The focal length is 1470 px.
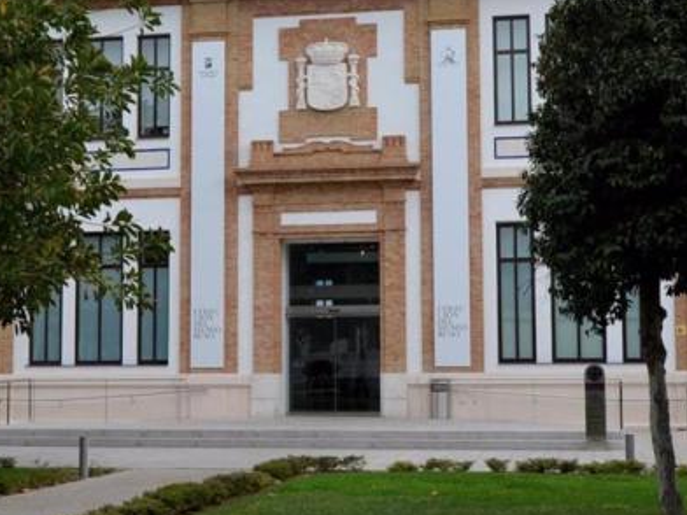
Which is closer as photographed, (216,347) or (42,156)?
(42,156)

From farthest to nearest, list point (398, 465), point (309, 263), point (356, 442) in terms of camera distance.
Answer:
point (309, 263), point (356, 442), point (398, 465)

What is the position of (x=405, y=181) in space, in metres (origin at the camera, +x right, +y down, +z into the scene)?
(1.33, -1.63, 31.31)

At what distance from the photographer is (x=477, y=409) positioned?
3057 centimetres

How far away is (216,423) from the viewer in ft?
98.6

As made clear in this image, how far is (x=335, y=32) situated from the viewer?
3209cm

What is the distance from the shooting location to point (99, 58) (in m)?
17.8

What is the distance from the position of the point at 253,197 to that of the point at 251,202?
0.43ft

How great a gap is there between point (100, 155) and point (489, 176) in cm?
1355

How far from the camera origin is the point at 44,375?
107 ft

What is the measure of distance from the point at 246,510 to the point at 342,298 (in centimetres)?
1561

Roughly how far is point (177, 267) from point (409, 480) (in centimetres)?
1346

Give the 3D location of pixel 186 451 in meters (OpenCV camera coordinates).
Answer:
(-2.88, 3.55, 27.02)

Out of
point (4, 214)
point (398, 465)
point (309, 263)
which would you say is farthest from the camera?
point (309, 263)

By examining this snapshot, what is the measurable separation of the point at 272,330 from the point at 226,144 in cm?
424

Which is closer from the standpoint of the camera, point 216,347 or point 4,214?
point 4,214

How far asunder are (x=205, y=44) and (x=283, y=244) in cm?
484

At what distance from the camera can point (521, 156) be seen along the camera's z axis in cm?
3101

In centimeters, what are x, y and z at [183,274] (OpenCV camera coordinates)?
(-350, 36, 3209)

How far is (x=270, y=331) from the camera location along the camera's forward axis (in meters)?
31.7

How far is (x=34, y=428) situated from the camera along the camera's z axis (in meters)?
29.4

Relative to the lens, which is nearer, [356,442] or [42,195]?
[42,195]

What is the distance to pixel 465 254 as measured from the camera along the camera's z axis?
31.0m
